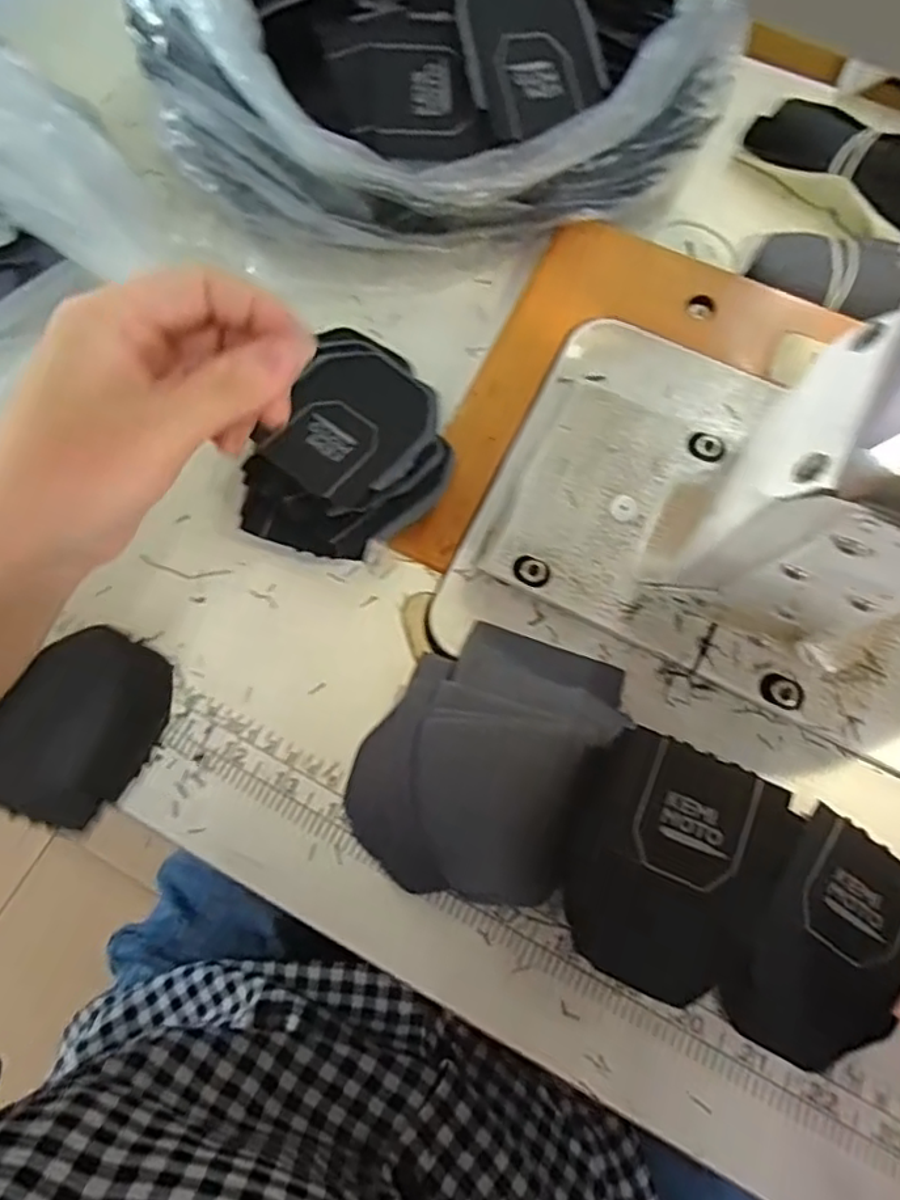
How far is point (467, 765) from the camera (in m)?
0.281
